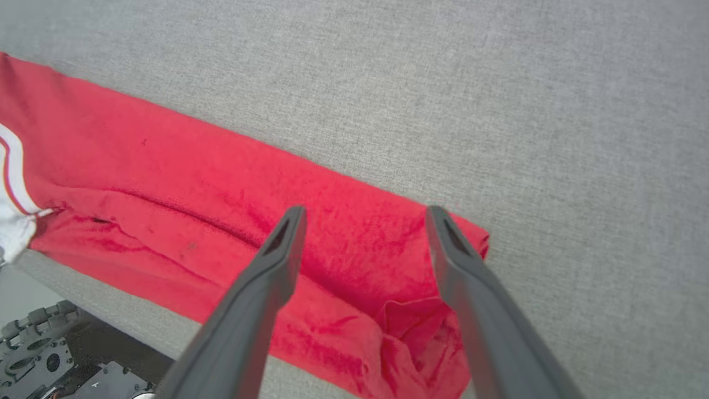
Depth of the garment at (184, 181) from the viewer?
Answer:
20.6 centimetres
How far is it from the spot at (607, 58) over to the spot at (294, 217)?
Answer:
22.5 centimetres
Quick check: how far is the spot at (274, 374) from the spot at (342, 287)?
Answer:
7.1 centimetres
the spot at (274, 374) or the spot at (294, 217) nearer to camera
Answer:
the spot at (294, 217)
How far does the garment at (184, 181) sit from the spot at (539, 239)?
Answer:
22.4 centimetres
The spot at (571, 184) — depth?
Answer:
17.1 centimetres
